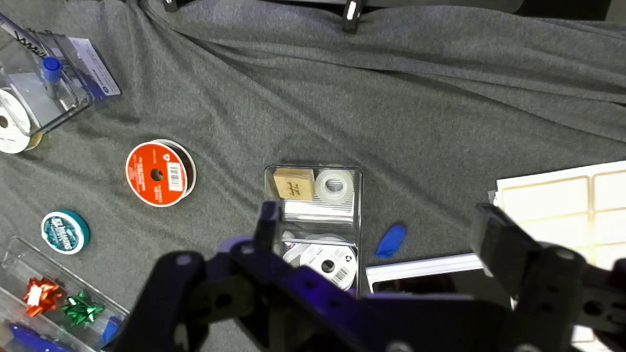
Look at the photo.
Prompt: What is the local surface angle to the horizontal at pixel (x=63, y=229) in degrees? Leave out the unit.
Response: 1

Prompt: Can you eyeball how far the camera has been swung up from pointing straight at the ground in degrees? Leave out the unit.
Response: 20

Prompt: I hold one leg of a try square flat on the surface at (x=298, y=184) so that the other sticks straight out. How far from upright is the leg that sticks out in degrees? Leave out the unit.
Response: 32

